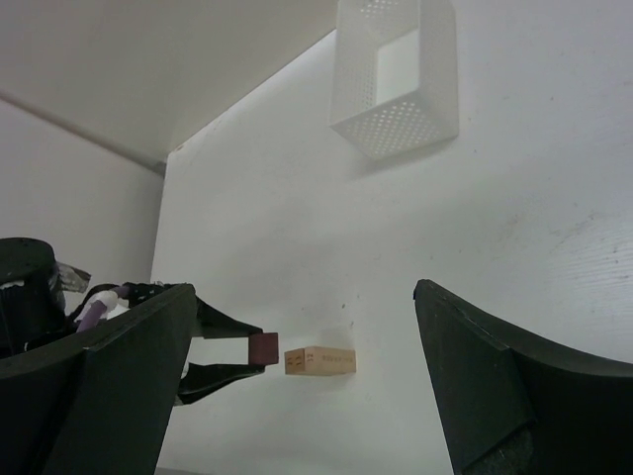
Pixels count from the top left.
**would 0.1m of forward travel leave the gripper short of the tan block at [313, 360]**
No.

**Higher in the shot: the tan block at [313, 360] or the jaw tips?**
The jaw tips.

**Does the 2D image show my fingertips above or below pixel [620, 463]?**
Above.

